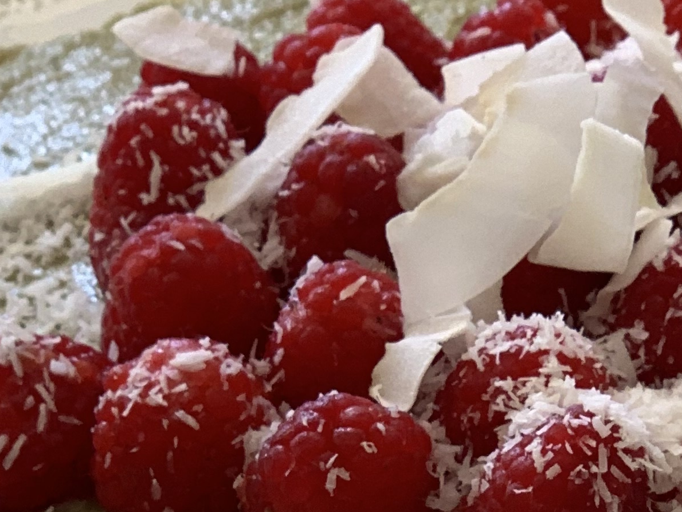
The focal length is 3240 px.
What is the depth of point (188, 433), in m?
0.303
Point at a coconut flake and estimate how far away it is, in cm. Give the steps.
Location: (490, 204)
Endpoints: (404, 324), (585, 77)
Apparent size = sqrt((585 - 404)**2 + (324 - 77)**2) = 306 px
True size ~ 3.0 cm
Depth = focal length * true size / apparent size = 3240 * 3.0 / 306 = 31.8 cm
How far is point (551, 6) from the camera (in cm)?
35.3
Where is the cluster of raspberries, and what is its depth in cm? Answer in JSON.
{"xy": [534, 375], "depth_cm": 30.1}
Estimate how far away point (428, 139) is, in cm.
32.6
